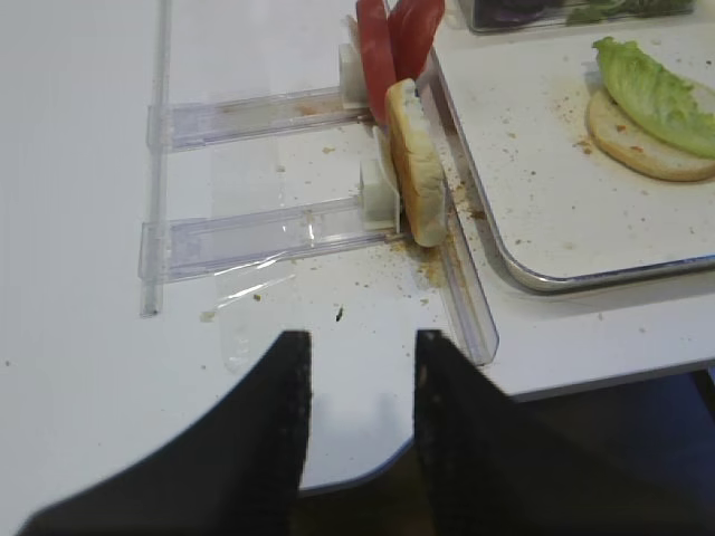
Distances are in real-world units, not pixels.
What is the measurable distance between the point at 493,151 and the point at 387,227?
3.67 inches

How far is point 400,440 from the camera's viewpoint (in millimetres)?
263

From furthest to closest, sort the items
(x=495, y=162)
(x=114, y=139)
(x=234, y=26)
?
1. (x=234, y=26)
2. (x=114, y=139)
3. (x=495, y=162)

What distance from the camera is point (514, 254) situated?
12.35 inches

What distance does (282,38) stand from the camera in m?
0.432

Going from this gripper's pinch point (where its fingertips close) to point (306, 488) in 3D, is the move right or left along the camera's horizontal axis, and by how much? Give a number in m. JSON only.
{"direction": "left", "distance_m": 0.025}

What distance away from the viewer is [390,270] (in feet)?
1.028

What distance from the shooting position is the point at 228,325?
0.977ft

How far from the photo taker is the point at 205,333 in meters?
0.296

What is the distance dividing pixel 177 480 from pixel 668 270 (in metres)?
0.298

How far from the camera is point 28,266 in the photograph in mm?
324

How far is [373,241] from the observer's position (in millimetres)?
324

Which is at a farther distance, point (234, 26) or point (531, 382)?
point (234, 26)

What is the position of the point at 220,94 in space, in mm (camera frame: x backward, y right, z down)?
(-398, -100, -107)

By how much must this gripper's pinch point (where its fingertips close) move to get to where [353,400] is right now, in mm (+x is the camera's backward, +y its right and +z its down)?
(-153, -4, 51)

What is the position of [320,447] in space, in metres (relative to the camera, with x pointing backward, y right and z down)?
(-0.262, -0.019, 0.098)

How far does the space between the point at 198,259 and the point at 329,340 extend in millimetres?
94

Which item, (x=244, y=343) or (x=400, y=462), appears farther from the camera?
(x=244, y=343)

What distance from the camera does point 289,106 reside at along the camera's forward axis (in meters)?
0.389

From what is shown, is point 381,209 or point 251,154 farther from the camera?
point 251,154

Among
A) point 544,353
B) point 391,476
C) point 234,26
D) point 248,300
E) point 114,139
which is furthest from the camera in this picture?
point 234,26

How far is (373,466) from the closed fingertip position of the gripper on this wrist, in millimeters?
156

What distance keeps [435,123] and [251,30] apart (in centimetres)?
17.5

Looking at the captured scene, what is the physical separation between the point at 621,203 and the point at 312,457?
0.751 ft

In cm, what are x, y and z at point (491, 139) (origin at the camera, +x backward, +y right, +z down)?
(-36.2, 8.7, -6.8)

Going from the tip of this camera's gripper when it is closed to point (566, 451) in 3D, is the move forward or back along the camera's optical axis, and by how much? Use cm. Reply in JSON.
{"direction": "back", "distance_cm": 5.0}

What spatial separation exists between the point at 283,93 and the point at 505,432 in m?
0.356
